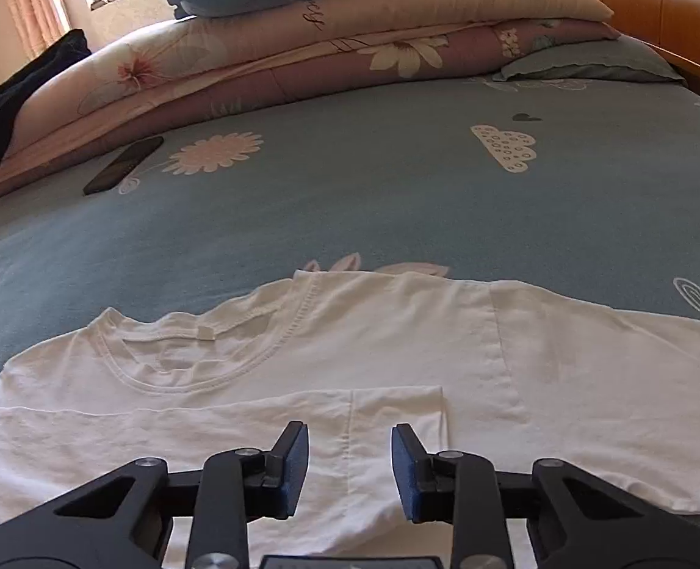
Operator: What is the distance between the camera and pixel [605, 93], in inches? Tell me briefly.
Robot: 25.4 in.
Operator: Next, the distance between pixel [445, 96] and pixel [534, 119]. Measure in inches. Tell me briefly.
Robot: Looks like 6.7 in.
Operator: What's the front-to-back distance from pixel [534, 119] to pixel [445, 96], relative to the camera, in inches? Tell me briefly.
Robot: Around 4.7 in deeper.
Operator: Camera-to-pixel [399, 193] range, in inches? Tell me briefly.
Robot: Roughly 17.4 in from the viewpoint.
